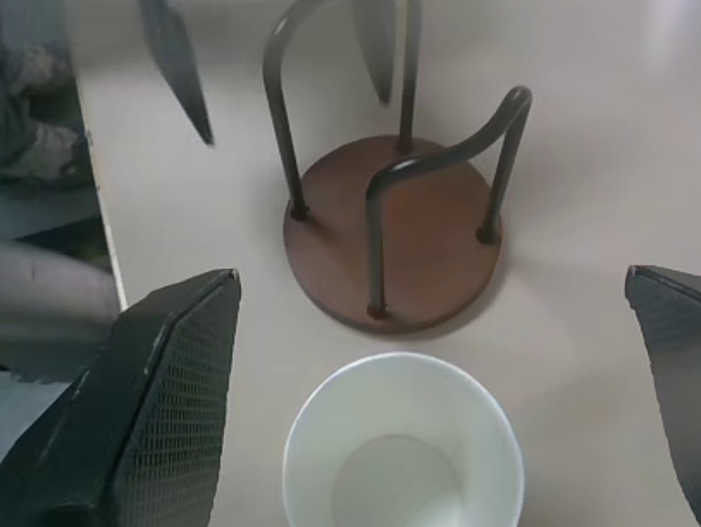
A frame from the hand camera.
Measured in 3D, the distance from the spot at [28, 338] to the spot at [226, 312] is 44.5 centimeters.
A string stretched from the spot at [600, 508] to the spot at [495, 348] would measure 7.6 centimeters.
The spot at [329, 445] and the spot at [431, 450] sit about 5.3 centimeters from each other.
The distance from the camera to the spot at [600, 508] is 27.2 centimeters.
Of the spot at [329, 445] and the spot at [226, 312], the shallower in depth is the spot at [226, 312].
